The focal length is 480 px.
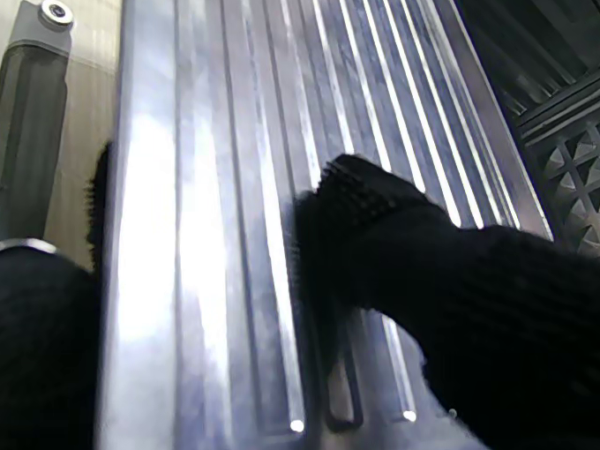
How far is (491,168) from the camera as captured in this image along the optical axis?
161 millimetres

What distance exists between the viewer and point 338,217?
0.307ft

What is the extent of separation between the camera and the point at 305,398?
86 mm

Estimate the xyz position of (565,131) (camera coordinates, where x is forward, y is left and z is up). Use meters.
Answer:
(0.317, -0.182, 0.064)

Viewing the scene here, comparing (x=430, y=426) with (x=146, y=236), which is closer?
(x=146, y=236)

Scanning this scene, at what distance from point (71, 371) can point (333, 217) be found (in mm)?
53

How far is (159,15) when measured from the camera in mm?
94

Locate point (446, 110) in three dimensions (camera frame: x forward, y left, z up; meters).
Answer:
(0.162, -0.050, 0.039)

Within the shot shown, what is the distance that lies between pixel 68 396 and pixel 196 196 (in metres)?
0.036

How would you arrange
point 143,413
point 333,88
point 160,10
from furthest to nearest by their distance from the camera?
point 333,88 → point 160,10 → point 143,413

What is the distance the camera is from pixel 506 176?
0.164m

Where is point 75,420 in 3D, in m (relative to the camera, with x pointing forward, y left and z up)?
(0.064, 0.029, -0.025)

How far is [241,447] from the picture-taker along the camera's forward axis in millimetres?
74

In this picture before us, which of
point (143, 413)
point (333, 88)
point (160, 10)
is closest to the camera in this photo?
point (143, 413)

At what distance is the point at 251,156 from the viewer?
10.2cm

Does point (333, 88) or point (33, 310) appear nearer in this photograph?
point (33, 310)

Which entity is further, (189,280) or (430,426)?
(430,426)

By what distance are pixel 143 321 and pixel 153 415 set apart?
1.2cm

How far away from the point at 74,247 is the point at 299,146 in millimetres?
96

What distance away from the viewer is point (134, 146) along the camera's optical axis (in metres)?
0.078

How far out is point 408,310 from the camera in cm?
7.1

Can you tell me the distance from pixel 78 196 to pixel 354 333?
0.403ft

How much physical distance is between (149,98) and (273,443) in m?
0.061
